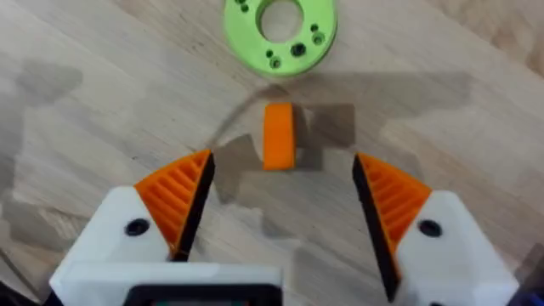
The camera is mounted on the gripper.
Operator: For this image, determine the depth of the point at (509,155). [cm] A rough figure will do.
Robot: 26 centimetres
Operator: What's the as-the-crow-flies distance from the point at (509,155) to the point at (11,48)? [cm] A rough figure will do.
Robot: 45 centimetres
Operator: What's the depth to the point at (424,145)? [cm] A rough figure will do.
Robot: 27 centimetres
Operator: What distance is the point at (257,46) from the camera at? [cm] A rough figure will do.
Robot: 25 centimetres
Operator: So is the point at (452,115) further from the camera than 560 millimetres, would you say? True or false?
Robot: false
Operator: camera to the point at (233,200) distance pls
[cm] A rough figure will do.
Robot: 29 centimetres
